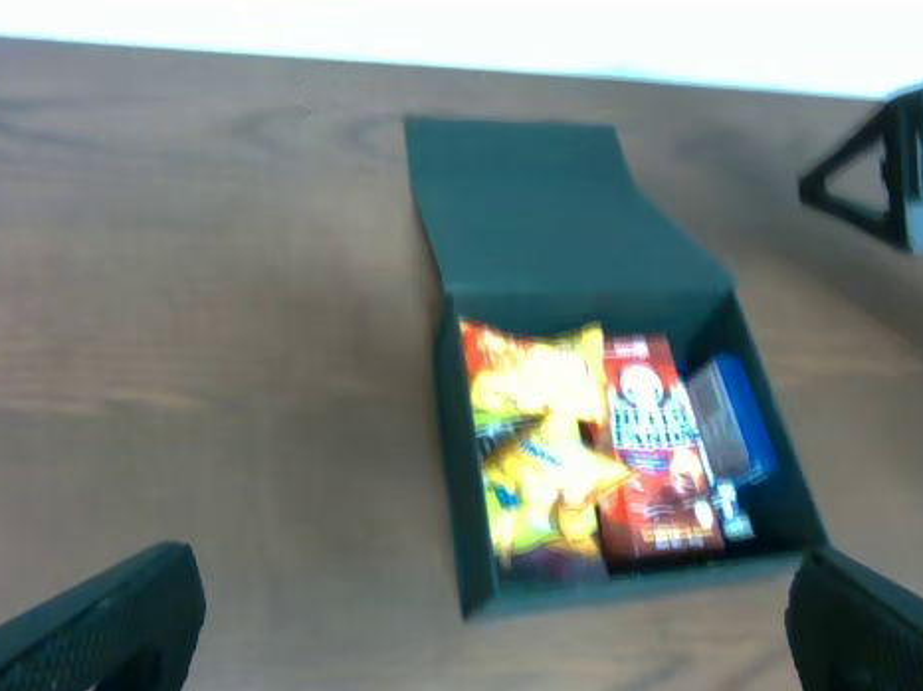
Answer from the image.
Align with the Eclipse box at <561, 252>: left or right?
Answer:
right
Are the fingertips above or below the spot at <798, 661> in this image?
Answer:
above
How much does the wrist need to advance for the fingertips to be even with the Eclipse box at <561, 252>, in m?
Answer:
0.359 m
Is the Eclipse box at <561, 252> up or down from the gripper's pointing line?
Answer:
down
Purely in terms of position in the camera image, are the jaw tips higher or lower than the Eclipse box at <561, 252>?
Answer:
lower
